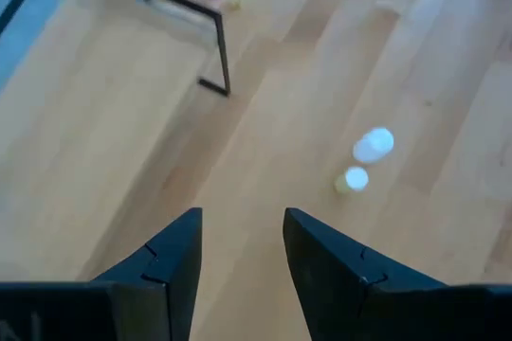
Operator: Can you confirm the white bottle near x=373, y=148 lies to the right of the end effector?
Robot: yes
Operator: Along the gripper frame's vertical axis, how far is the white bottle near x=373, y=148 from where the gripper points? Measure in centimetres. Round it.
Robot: 4 down
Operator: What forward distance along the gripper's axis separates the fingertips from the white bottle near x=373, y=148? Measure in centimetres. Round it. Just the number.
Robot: 27
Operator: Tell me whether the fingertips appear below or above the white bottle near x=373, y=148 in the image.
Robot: below
